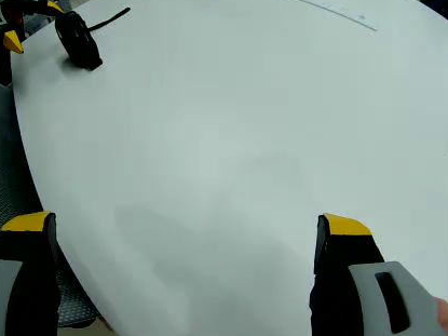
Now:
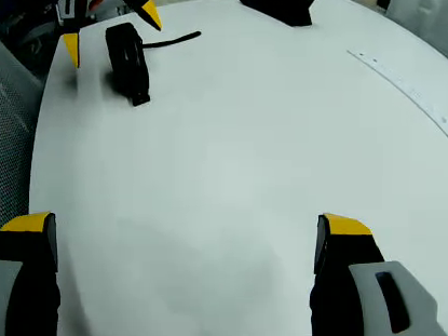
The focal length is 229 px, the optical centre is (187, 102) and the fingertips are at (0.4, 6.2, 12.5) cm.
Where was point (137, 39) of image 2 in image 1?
[81, 21]
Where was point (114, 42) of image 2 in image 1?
[65, 27]
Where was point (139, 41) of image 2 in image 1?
[83, 22]
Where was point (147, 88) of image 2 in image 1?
[98, 55]
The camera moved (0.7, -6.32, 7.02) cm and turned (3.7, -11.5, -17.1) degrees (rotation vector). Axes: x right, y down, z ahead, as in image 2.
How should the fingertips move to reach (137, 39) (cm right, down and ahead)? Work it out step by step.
Match in image 1: (81, 21)
Lens distortion: too large to triangulate
Estimated depth ~ 32.1 cm
Right of the camera ~ -7.3 cm
Down from the camera ~ -9.3 cm
Offset = (right, down, depth) - fingertips = (-7.3, -9.3, 32.1) - (0.4, 6.2, 12.5) = (-7.7, -15.5, 19.6) cm
Between the fingers? no
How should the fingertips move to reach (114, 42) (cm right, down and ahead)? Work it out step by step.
Match in image 1: (65, 27)
Lens distortion: too large to triangulate
Estimated depth ~ 30.1 cm
Right of the camera ~ -10.1 cm
Down from the camera ~ -8.4 cm
Offset = (right, down, depth) - fingertips = (-10.1, -8.4, 30.1) - (0.4, 6.2, 12.5) = (-10.5, -14.6, 17.6) cm
Between the fingers? no
